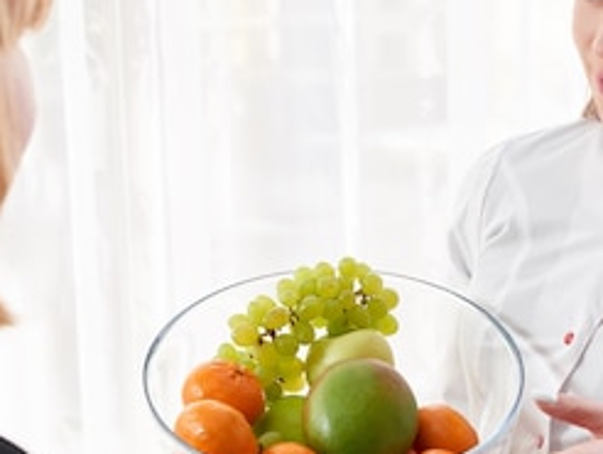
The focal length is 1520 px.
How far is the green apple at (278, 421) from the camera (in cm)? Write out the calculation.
Endpoints: (281, 396), (281, 442)
Physical size ~ 3.7 cm
Size in the image = 442 - 396 = 46 px
Depth = focal length * physical size / size in the image = 1520 * 3.7 / 46 = 122.3 cm
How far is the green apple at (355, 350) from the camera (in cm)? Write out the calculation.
Endpoints: (307, 365), (391, 347)
Physical size ~ 7.1 cm
Size in the image = sqrt((391 - 307)**2 + (365 - 347)**2) = 86 px
Depth = focal length * physical size / size in the image = 1520 * 7.1 / 86 = 125.5 cm
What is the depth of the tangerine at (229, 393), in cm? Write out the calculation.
Endpoints: (185, 379), (265, 404)
Physical size ~ 6.9 cm
Size in the image = sqrt((265 - 185)**2 + (404 - 379)**2) = 84 px
Depth = focal length * physical size / size in the image = 1520 * 6.9 / 84 = 124.9 cm
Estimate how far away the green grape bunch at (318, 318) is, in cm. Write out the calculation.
Endpoints: (237, 363), (383, 276)
Physical size ~ 14.7 cm
Size in the image = sqrt((383 - 237)**2 + (363 - 276)**2) = 170 px
Depth = focal length * physical size / size in the image = 1520 * 14.7 / 170 = 131.4 cm
